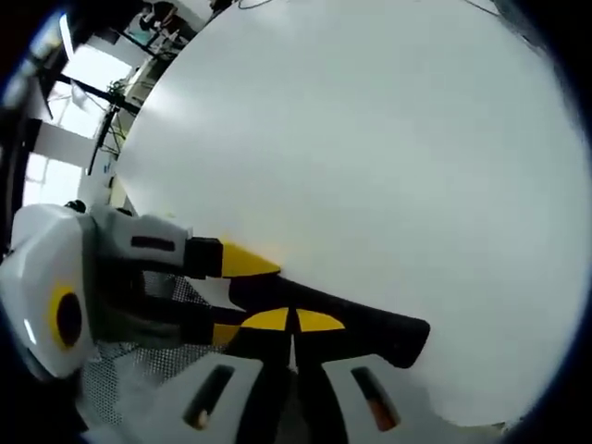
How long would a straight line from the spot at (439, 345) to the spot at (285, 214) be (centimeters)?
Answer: 16.5
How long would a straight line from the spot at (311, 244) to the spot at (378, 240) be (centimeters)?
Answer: 5.0
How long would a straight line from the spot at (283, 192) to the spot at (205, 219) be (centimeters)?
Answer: 9.5
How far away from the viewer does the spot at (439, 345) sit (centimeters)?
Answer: 9.3
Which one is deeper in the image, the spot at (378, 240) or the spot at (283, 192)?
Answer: spot at (283, 192)
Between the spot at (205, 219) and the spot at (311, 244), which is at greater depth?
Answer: spot at (205, 219)
